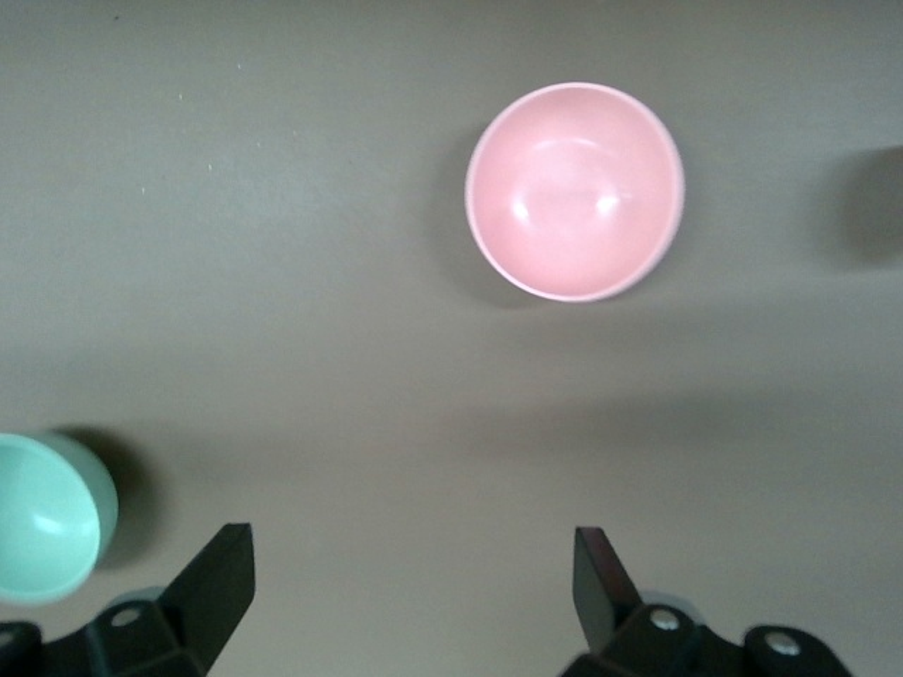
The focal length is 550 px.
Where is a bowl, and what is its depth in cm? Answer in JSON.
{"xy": [574, 172], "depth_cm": 38.3}
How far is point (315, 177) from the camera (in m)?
0.409
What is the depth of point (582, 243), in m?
0.389
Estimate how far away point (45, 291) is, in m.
0.439
